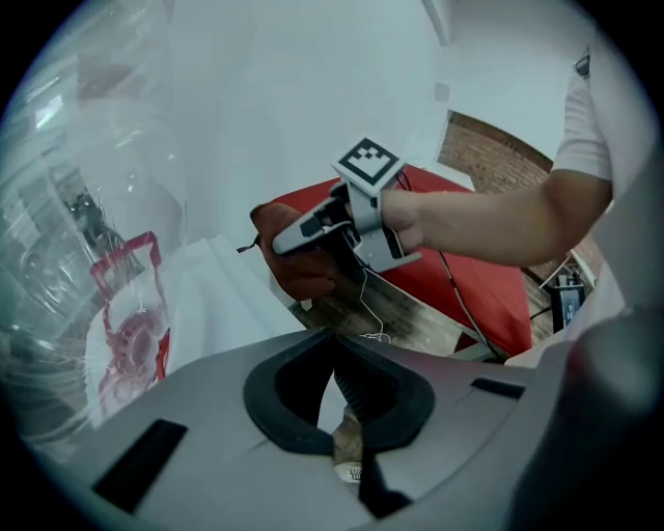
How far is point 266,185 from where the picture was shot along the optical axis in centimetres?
43.7

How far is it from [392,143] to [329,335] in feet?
3.972

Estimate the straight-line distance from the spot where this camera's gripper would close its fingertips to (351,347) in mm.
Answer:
28

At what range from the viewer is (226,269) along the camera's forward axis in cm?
17.1

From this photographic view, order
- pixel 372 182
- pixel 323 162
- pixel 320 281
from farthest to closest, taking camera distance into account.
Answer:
pixel 323 162
pixel 320 281
pixel 372 182

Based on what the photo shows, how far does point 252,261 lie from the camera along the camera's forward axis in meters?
0.550

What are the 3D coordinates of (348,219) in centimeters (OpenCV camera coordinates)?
(2.0, -5.1, 18.8)

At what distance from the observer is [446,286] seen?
0.288m

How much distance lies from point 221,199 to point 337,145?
492 millimetres

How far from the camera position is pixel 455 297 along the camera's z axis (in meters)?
0.272

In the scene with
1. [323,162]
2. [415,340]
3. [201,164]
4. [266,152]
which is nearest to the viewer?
[201,164]

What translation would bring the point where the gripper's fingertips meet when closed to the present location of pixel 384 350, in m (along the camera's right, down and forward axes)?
(0.020, -0.005, -0.034)

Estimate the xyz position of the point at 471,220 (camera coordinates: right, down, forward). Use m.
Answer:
(0.149, -0.043, 0.132)

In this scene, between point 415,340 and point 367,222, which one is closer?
point 367,222

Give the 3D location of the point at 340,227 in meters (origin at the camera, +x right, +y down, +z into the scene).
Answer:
(0.011, -0.041, 0.191)

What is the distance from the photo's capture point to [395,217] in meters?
0.164

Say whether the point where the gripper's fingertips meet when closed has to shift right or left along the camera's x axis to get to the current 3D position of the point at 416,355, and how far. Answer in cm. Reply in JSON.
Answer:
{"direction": "right", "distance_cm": 3.4}

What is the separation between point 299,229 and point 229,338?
0.455 feet

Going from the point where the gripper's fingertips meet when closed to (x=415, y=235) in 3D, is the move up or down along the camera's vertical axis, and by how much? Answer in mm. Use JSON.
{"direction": "up", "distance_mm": 83}

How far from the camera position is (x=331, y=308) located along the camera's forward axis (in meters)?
1.022

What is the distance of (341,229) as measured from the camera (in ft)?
0.644

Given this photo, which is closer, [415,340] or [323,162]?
[323,162]

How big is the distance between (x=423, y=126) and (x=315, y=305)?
73.55 inches

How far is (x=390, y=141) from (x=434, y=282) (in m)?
0.999

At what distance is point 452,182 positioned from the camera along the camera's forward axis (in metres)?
0.922

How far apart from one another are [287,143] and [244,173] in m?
0.168

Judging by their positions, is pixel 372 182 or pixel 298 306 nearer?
pixel 372 182
